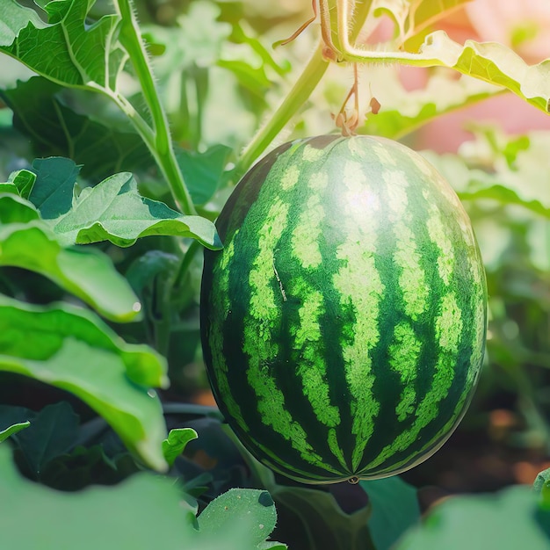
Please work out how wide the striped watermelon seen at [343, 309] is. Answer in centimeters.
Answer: 22
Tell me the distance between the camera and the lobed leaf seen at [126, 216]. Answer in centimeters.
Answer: 77
